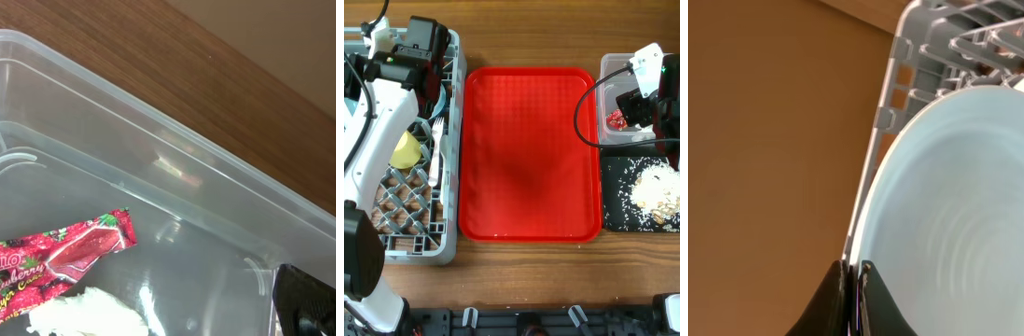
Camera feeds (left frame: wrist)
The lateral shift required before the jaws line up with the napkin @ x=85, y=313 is 2.8 centimeters to the left.
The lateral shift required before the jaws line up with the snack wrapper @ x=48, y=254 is 5.3 centimeters to the left.
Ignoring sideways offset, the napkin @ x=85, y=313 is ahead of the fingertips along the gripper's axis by 6.4 centimeters.
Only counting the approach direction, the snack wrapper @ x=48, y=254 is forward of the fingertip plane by 8.2 centimeters.
